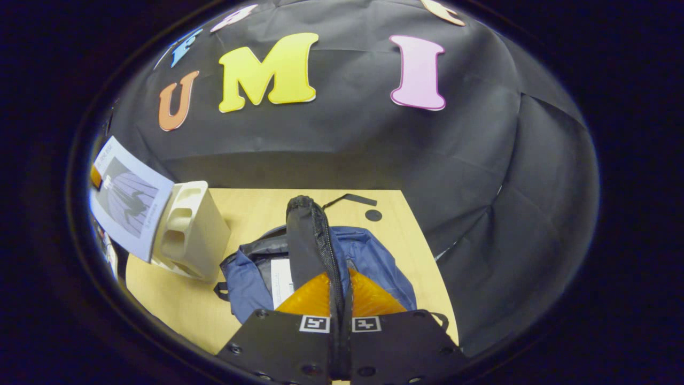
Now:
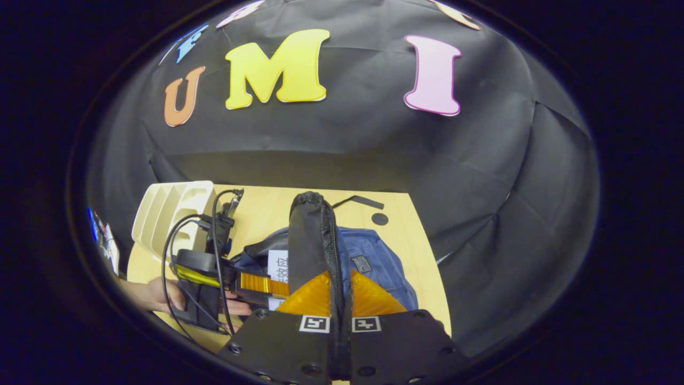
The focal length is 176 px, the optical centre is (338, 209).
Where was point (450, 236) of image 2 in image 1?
[446, 231]
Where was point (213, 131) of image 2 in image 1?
[207, 135]
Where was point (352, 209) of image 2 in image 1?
[346, 207]
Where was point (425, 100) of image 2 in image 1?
[411, 97]
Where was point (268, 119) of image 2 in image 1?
[260, 121]
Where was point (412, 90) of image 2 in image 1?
[398, 87]
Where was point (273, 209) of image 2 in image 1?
[268, 210]
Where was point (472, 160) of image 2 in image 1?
[462, 153]
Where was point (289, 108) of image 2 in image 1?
[281, 109]
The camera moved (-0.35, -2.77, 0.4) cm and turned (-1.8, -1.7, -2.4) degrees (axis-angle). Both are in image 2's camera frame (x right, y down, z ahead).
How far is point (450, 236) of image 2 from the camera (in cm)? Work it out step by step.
In image 1: (446, 231)
Lens distortion: too large to triangulate
Depth ≈ 72.0 cm
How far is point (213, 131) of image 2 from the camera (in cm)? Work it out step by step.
In image 1: (207, 135)
Lens distortion: too large to triangulate
Depth ≈ 49.3 cm
